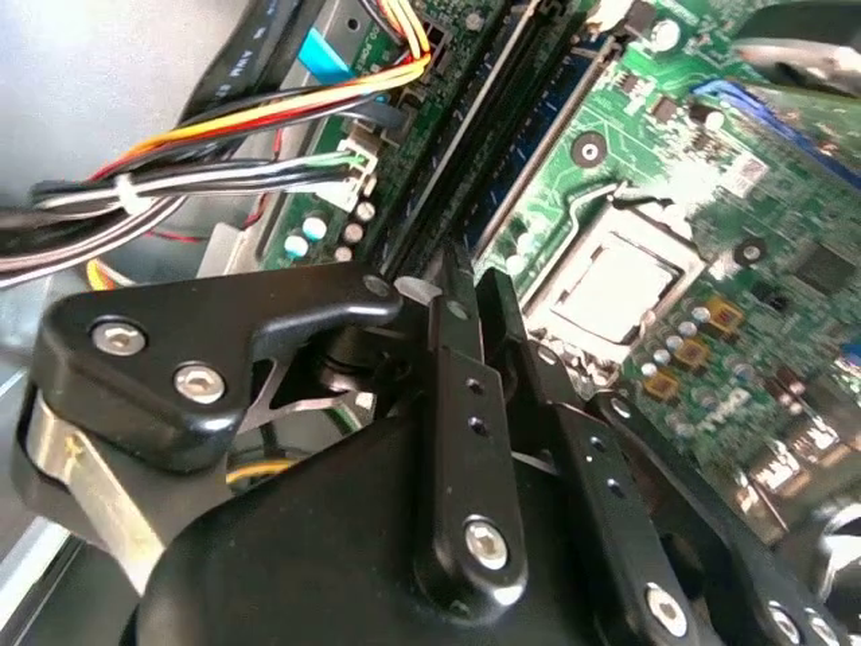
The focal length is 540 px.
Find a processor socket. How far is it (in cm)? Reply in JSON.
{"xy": [628, 268], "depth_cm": 19.2}
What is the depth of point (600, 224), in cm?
18.4
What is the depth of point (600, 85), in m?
0.17
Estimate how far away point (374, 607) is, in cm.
6.1
